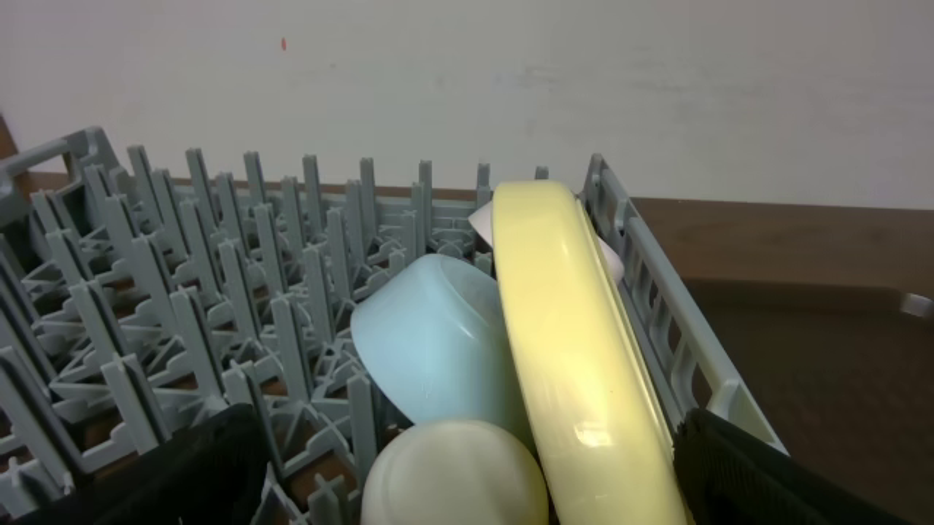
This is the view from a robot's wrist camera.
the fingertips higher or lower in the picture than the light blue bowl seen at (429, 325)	Lower
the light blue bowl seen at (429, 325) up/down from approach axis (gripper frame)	Down 0.04 m
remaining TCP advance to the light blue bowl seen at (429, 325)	0.10 m
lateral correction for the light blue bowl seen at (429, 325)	Left
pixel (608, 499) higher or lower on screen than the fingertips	Lower
